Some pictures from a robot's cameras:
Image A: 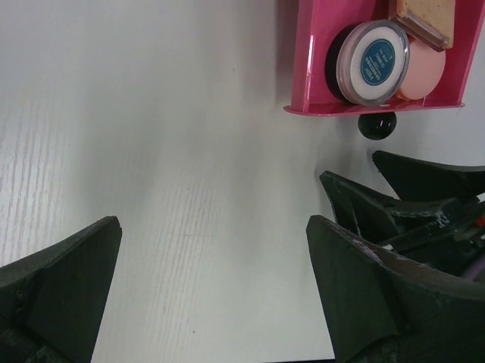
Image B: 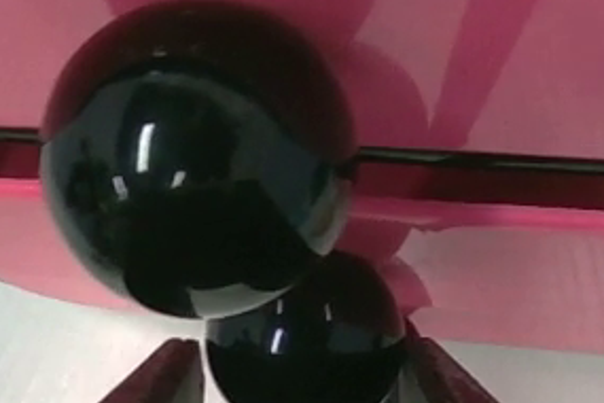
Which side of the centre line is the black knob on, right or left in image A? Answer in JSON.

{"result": "right"}

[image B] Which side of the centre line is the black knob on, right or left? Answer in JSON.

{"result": "left"}

